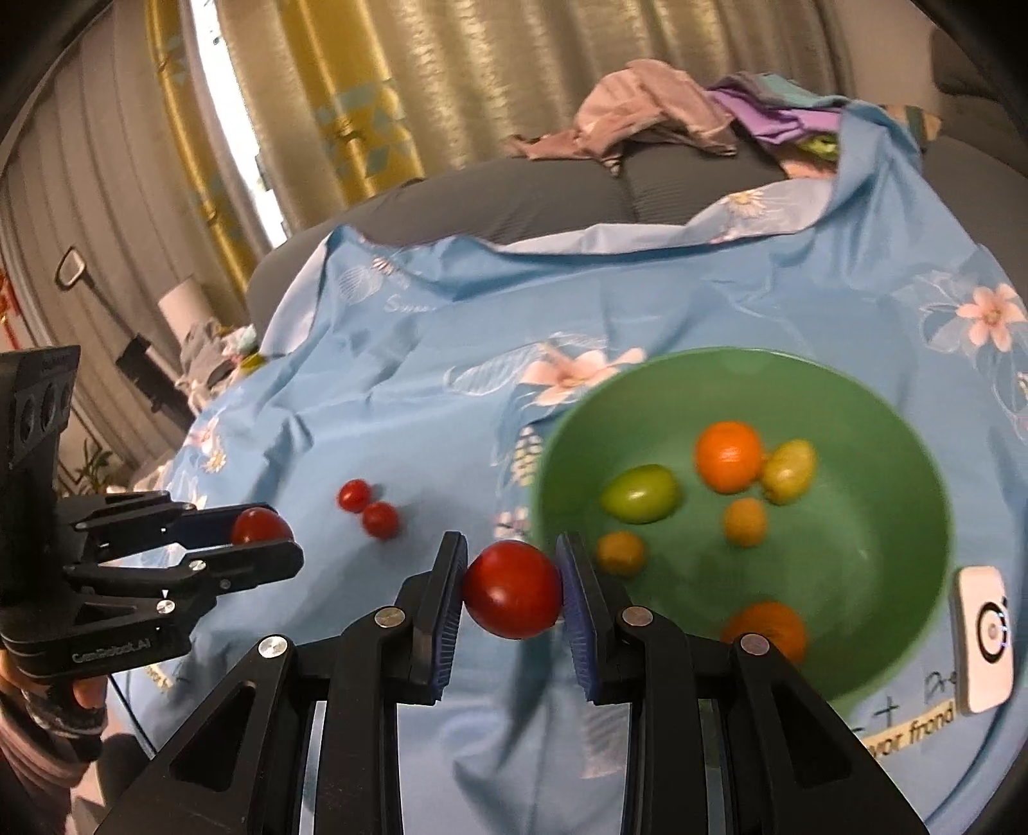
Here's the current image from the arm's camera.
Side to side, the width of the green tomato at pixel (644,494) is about 4.4 centimetres.
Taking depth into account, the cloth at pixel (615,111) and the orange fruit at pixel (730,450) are 54.9 centimetres apart.
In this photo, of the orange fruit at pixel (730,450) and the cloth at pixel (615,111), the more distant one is the cloth.
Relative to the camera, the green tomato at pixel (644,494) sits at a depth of 21.2 centimetres.
